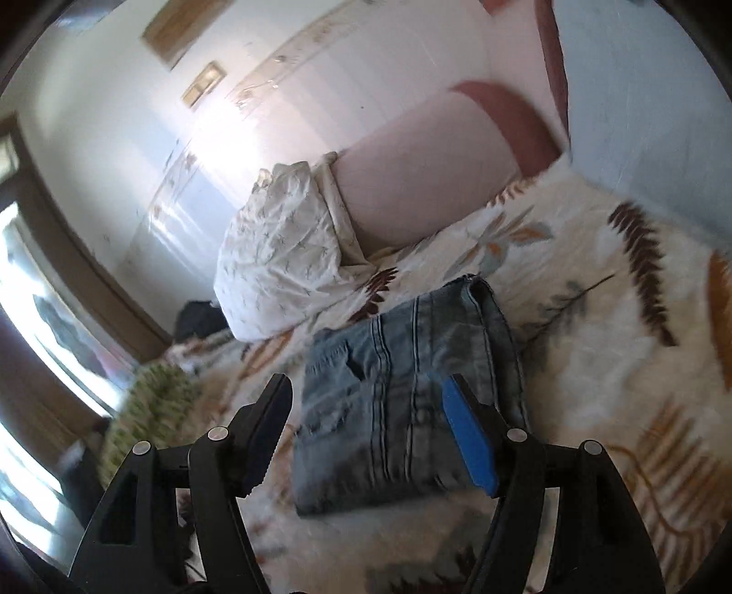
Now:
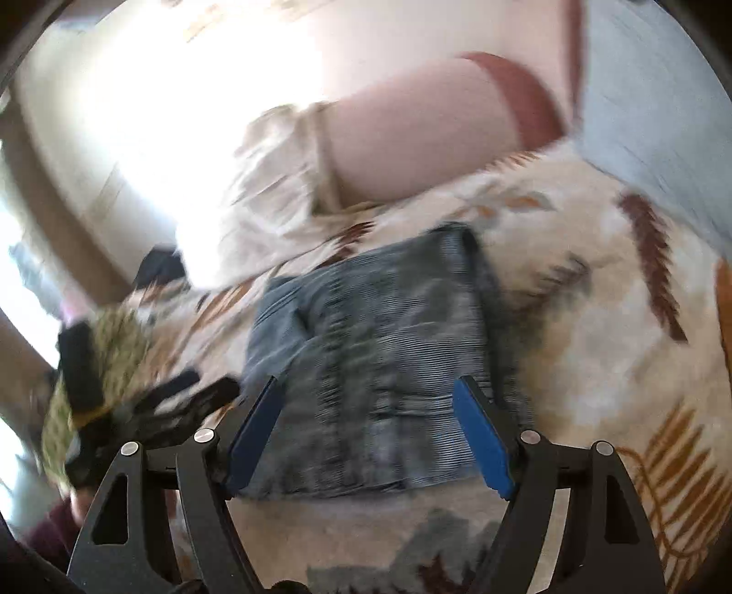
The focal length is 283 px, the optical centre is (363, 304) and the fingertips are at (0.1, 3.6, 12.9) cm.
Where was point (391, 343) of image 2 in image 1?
[426, 378]
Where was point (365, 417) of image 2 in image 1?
[404, 428]
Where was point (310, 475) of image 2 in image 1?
[360, 476]
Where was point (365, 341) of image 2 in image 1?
[406, 378]
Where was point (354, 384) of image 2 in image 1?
[395, 406]
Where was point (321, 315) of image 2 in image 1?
[370, 363]
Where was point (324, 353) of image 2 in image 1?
[372, 389]
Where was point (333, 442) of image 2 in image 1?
[379, 448]
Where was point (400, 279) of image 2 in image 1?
[431, 326]
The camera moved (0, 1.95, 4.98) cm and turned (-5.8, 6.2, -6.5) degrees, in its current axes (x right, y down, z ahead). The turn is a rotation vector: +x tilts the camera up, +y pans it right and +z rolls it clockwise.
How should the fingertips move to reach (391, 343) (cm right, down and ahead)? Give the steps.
Same point in image 1: (426, 378)
Lens distortion: too large to triangulate
Estimated depth ≈ 17.1 cm
Right of the camera = (x - centre x) × depth / focal length = (391 - 363) × 17.1 / 283 = 1.7 cm
Down from the camera = (y - centre y) × depth / focal length = (343 - 304) × 17.1 / 283 = 2.4 cm
From the fingertips = (right, down, depth) - fingertips = (1.7, 2.4, 17.1) - (0.1, 3.6, 12.9) = (1.6, -1.2, 4.2) cm
Would closing now pinch that exact spot? no
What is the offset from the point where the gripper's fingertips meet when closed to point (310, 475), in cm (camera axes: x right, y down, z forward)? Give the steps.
Same point in image 1: (360, 476)
Lens distortion: too large to triangulate
Estimated depth ≈ 13.3 cm
Right of the camera ≈ -2.9 cm
Down from the camera ≈ 9.5 cm
From the fingertips = (right, down, depth) - fingertips = (-2.9, 9.5, 13.3) - (0.1, 3.6, 12.9) = (-3.0, 5.9, 0.4) cm
Would closing now pinch that exact spot? no
